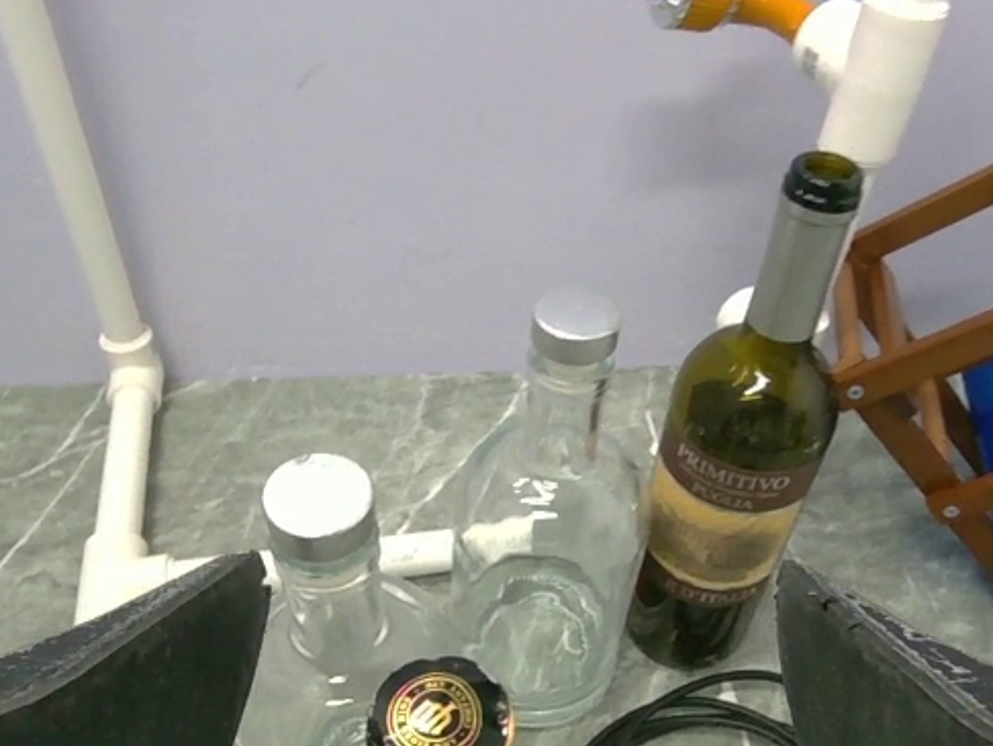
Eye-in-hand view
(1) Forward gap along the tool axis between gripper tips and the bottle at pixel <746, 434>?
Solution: Estimated 16.9 centimeters.
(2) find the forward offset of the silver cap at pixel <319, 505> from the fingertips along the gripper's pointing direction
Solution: 7.5 centimeters from the fingertips.
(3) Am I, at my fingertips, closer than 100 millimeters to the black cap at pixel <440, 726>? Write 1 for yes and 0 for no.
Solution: 1
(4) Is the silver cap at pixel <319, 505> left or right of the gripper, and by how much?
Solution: My estimate is 6.4 centimeters left.
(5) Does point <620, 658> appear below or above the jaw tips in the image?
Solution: Point <620, 658> appears below the jaw tips in the image.
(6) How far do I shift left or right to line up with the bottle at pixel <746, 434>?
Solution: It comes to 8.5 centimeters right.
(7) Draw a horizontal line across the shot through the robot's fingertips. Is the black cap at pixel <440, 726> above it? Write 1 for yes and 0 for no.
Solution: 0.
